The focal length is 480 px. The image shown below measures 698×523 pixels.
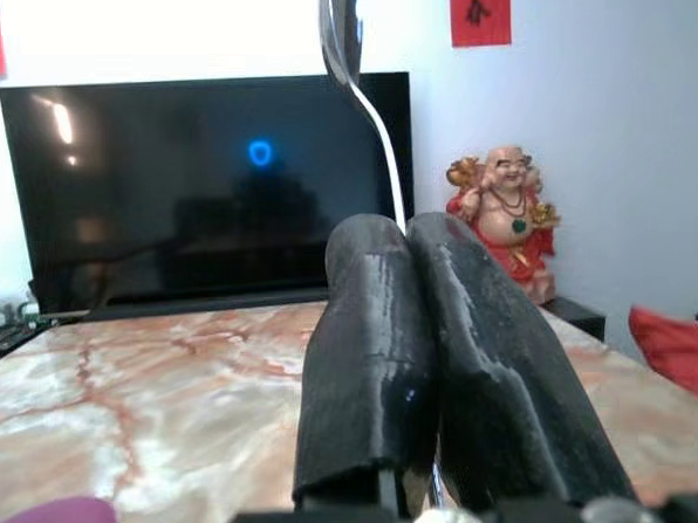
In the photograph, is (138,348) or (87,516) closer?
(87,516)

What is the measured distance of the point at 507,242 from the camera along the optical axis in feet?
4.43

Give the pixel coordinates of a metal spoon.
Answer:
(343,19)

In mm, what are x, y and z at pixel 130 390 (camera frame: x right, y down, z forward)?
(-277, 163, 598)

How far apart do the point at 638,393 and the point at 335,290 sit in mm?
555

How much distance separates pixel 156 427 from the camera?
0.50 m

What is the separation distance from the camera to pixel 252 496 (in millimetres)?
380

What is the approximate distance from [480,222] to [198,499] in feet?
3.73

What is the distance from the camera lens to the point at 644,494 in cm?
35.5

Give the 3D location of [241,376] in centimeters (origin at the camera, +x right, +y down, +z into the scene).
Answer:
(-14.0, 15.0, 61.6)

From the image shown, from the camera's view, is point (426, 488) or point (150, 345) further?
point (150, 345)

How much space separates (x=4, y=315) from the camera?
140.4 cm

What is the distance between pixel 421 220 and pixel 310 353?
3.4cm

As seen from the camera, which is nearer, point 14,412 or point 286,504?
point 286,504

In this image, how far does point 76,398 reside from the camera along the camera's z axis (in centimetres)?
58.7

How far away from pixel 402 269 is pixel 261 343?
2.262 ft

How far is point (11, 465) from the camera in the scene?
1.489 feet

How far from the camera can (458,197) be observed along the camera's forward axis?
1372mm
